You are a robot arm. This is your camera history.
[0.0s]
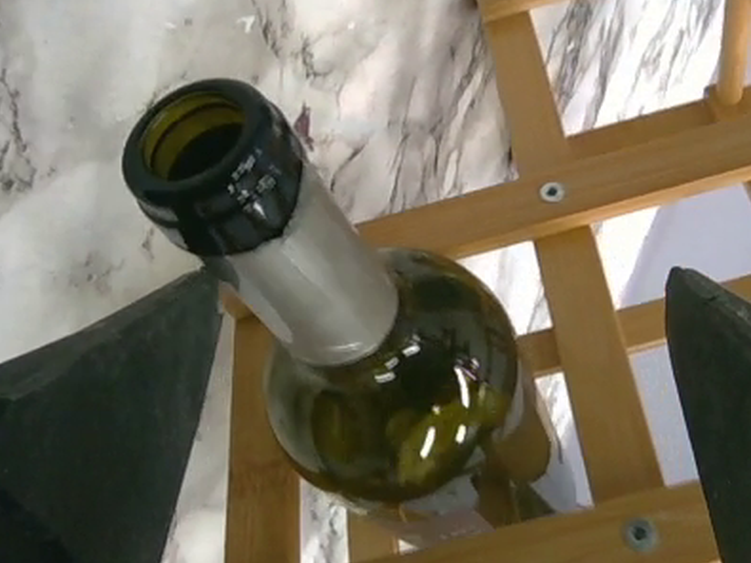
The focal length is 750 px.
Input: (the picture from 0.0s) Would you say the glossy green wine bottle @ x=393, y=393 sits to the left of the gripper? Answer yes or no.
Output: Yes.
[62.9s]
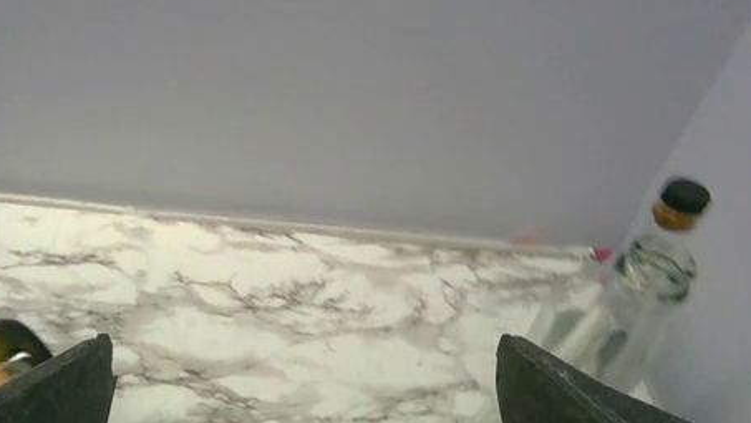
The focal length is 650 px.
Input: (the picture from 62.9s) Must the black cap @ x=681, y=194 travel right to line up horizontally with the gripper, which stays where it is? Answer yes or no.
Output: No.
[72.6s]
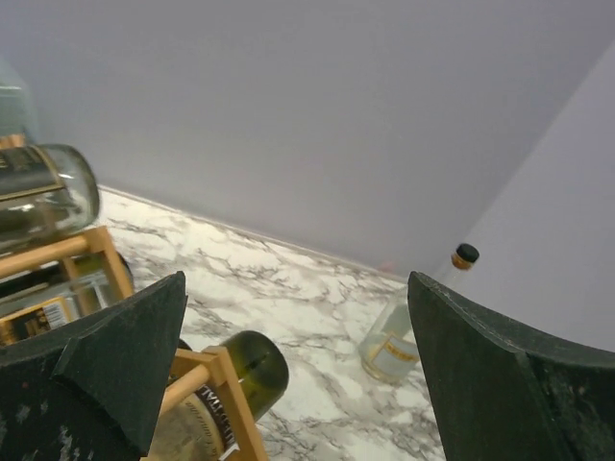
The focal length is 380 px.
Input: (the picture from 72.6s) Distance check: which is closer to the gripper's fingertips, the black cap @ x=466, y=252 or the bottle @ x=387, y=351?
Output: The black cap.
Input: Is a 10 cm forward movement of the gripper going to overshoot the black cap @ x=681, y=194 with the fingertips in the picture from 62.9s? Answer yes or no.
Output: No.
